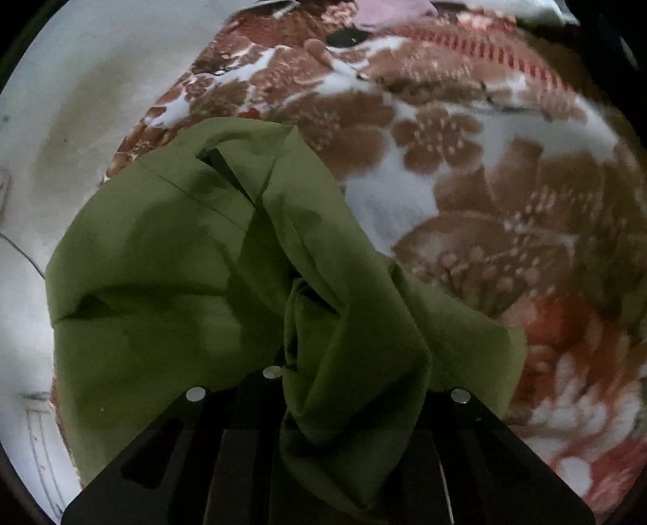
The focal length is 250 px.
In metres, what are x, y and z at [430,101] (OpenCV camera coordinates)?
(0.104, -0.168, 0.195)

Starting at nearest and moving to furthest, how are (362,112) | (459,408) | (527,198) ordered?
1. (459,408)
2. (527,198)
3. (362,112)

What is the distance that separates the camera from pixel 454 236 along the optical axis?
0.479ft

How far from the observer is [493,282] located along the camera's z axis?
124 millimetres

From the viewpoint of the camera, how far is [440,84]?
0.200 m

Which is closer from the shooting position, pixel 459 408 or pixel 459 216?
pixel 459 408

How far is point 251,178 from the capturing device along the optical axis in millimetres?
151

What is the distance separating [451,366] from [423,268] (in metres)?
0.070

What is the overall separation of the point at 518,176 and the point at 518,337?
11.7 centimetres

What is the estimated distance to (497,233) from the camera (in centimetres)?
13.2

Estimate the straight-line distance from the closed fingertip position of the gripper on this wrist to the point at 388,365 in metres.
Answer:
0.062

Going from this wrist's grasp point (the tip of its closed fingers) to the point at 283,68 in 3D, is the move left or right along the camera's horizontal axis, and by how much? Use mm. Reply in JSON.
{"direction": "left", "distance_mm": 82}

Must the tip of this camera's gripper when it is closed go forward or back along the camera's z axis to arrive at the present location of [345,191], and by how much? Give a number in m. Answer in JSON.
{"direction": "forward", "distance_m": 0.067}

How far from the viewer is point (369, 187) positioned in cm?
18.9

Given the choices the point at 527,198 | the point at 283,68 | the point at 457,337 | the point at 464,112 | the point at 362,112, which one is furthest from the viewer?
the point at 283,68

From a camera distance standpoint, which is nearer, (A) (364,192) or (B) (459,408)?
(B) (459,408)

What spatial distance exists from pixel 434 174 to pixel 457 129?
0.059 metres

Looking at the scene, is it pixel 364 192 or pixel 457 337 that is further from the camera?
pixel 364 192

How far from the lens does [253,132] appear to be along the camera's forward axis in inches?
6.52

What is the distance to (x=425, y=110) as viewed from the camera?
19.3cm

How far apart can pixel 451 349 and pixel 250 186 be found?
14.7 centimetres

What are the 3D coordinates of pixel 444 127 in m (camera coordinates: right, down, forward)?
(0.103, -0.124, 0.177)

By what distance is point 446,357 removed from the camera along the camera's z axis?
0.316 ft

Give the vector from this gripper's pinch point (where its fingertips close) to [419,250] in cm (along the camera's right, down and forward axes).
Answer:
(6.0, -4.5, 2.4)

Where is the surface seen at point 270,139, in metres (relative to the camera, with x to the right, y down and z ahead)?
(-0.042, -0.094, 0.162)

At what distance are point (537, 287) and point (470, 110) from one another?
17.3 centimetres

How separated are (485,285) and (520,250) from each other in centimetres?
3.4
